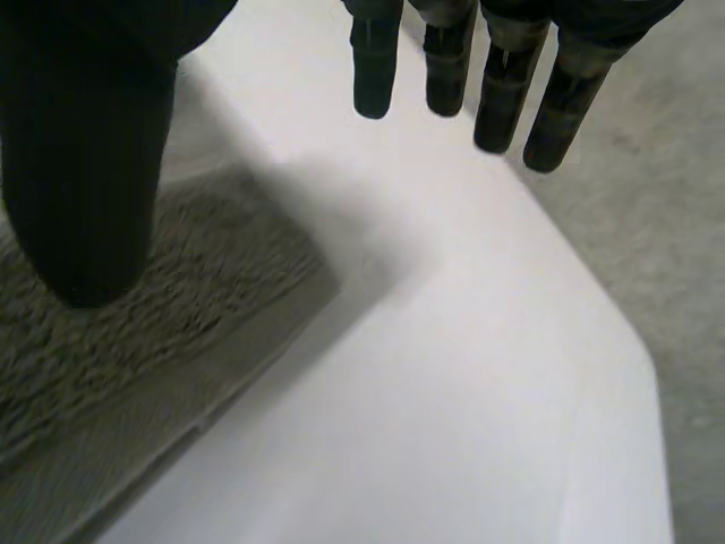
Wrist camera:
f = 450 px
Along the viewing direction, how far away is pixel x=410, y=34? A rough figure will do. 53cm
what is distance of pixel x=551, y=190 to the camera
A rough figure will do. 53cm
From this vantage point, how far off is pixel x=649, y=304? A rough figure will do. 52cm
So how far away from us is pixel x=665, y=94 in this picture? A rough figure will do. 44cm
